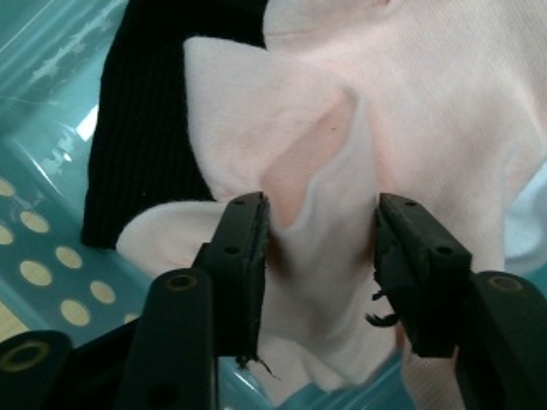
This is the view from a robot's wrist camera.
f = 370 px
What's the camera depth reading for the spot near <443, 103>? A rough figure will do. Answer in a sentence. In camera coordinates, the spot near <443, 103> has a depth of 4 inches.
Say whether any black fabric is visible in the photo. Yes, there is a piece of black ribbed fabric.
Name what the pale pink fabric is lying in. A teal plastic basket with holes
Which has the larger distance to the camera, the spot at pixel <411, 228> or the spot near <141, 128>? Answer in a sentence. Seen from the camera, of the spot at pixel <411, 228> and the spot near <141, 128> the further one is the spot near <141, 128>.
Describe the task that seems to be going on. A gripper seems to be picking up a piece of fabric from among other items.
